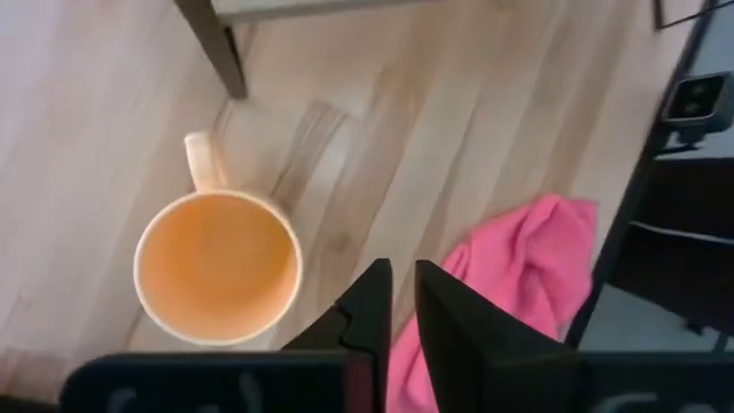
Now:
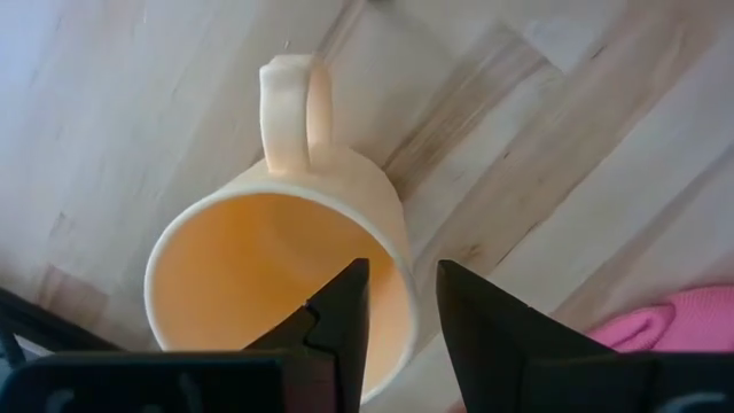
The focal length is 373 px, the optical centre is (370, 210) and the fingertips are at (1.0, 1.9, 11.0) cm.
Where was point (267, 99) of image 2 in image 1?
[192, 150]
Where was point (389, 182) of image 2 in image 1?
[278, 205]
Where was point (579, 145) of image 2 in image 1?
[383, 157]
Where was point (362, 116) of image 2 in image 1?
[249, 166]
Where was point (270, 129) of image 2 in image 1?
[195, 165]
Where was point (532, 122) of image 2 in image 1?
[352, 150]
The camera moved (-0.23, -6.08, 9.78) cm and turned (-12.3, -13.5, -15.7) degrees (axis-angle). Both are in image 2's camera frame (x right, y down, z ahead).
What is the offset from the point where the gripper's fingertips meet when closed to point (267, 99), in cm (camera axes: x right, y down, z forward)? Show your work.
Match in image 1: (192, 150)
Lens distortion: small
Without the rotation = (192, 150) rotated by (12.3, 13.5, 15.7) degrees = (314, 37)
Parallax in y = 37 - 99 = -62 px
Pixels from centre = 37 - 210 = -173 px
Depth = (focal length × move down - pixels from centre × move ahead) / parallax = (373 × (-6.08) - (-173) × 9.78) / (-62) = (-2267.84 - (-1691.94)) / (-62) = -575.9 / (-62) = 9.3 cm
Right of the camera = (x - centre x) × depth / focal length = (267 - 370) × 9.3 / 373 = -2.6 cm
Down from the camera = (y - centre y) × depth / focal length = (99 - 210) × 9.3 / 373 = -2.8 cm
From the fingertips = (right, down, depth) - fingertips = (-2.6, -2.8, 9.3) - (1.0, 1.9, 11.0) = (-3.6, -4.7, -1.7) cm
Between the fingers? no
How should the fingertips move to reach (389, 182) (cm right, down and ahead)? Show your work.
Match in image 1: (278, 205)
Lens distortion: small
Without the rotation = (278, 205) rotated by (12.3, 13.5, 15.7) degrees = (381, 112)
Parallax in y = 112 - 182 = -70 px
Pixels from centre = 112 - 210 = -98 px
Depth = (focal length × move down - pixels from centre × move ahead) / parallax = (373 × (-6.08) - (-98) × 9.78) / (-70) = (-2267.84 - (-958.44)) / (-70) = -1309.4 / (-70) = 18.7 cm
Right of the camera = (x - centre x) × depth / focal length = (389 - 370) × 18.7 / 373 = 1.0 cm
Down from the camera = (y - centre y) × depth / focal length = (182 - 210) × 18.7 / 373 = -1.4 cm
From the fingertips = (right, down, depth) - fingertips = (1.0, -1.4, 18.7) - (1.0, 1.9, 11.0) = (0.0, -3.3, 7.7) cm
Between the fingers? no
